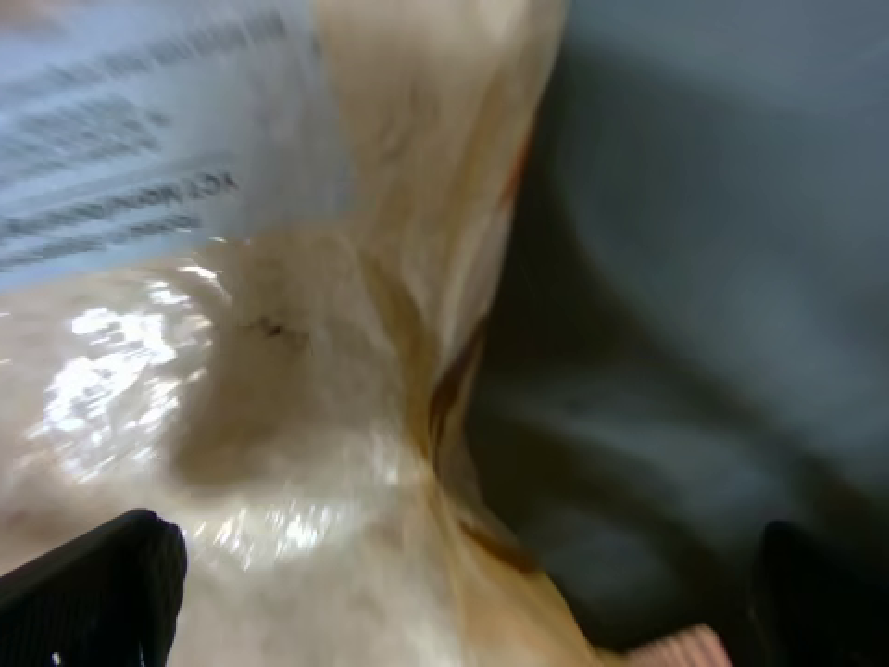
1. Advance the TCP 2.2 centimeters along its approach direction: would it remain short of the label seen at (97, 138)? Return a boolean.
true
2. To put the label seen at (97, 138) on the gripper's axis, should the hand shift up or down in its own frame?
up
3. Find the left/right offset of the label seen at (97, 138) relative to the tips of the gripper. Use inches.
left by 2.7 inches
